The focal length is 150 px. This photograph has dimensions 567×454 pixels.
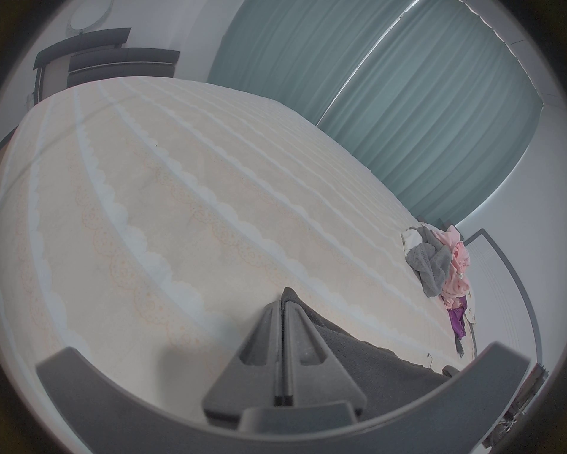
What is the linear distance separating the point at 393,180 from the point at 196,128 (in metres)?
1.52

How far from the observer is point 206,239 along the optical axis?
11.4cm

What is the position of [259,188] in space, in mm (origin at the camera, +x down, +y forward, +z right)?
(-47, 186, -29)

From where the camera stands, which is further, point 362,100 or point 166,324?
point 362,100

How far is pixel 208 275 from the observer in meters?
0.10

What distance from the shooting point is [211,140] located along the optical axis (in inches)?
8.04

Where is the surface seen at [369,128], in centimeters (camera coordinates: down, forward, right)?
(-83.2, 105.5, 72.5)

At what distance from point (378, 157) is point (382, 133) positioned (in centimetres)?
21.0

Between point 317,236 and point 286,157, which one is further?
point 286,157

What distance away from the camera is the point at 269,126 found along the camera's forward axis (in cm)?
38.0

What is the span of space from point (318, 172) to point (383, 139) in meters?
1.22

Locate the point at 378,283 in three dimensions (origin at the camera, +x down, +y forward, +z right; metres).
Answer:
(0.082, 0.195, 0.139)

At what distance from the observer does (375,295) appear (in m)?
0.17

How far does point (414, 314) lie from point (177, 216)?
0.37 metres

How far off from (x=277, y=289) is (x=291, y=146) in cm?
33.9

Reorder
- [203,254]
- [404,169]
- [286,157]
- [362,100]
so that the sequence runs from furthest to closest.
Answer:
[404,169] > [362,100] > [286,157] > [203,254]

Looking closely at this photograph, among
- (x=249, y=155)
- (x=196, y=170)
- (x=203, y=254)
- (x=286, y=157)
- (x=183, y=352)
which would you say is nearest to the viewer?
(x=183, y=352)

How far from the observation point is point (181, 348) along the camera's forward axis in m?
0.06

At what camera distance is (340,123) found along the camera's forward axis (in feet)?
3.74

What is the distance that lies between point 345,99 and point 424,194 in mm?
1104

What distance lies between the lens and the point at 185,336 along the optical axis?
0.07 m

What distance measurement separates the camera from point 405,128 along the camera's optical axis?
0.92 m

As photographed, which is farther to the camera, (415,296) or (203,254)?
(415,296)
